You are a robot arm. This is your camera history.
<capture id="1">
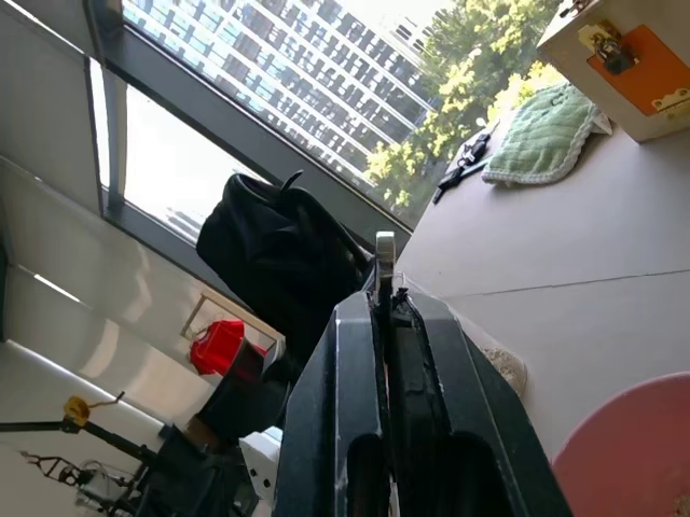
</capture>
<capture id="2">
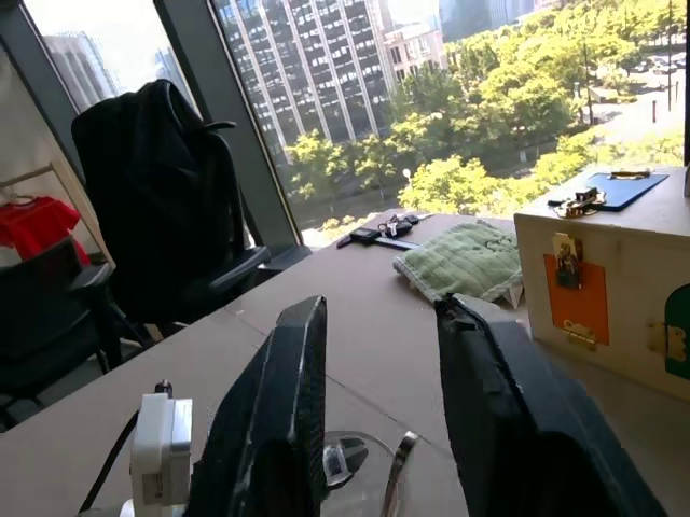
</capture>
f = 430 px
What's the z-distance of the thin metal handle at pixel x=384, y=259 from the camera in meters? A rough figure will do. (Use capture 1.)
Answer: 0.09 m
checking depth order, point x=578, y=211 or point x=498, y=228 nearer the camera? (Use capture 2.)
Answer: Point x=578, y=211
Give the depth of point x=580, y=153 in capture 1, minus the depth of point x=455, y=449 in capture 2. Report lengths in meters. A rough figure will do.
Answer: 0.37 m
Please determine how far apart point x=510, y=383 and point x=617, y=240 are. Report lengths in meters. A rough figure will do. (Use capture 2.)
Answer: 0.27 m
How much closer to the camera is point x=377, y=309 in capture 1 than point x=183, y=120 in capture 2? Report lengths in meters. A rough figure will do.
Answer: 0.87 m
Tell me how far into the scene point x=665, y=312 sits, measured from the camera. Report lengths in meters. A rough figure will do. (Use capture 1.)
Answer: 0.26 m
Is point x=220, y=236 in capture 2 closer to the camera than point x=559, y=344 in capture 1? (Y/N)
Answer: N
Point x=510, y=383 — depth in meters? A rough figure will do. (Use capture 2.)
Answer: 0.06 m
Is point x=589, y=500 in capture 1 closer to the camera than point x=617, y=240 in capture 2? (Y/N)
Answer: Y
